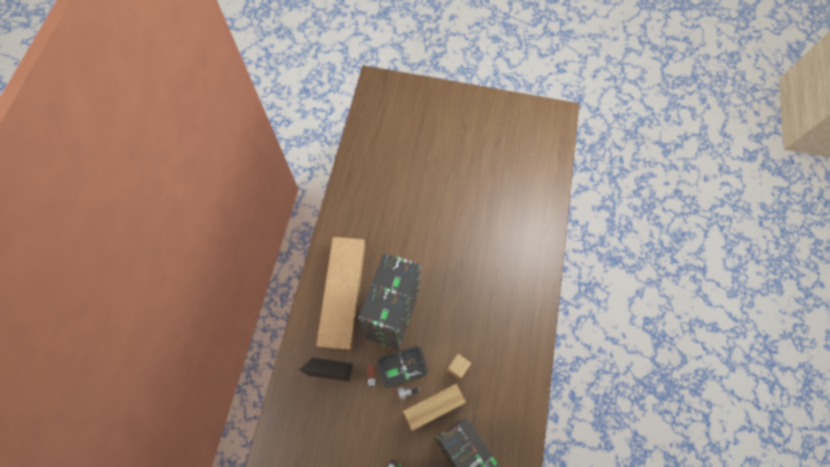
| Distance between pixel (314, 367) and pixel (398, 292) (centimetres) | 22 |
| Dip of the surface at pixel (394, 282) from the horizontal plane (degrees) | 0 |
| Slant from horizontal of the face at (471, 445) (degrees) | 0 |
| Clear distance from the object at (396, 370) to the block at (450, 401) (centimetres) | 4 |
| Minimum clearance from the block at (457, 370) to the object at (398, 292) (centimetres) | 10 |
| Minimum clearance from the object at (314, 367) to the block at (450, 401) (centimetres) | 12 |
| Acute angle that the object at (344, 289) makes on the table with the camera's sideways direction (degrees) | 85 |
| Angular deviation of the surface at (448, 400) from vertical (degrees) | 90 |
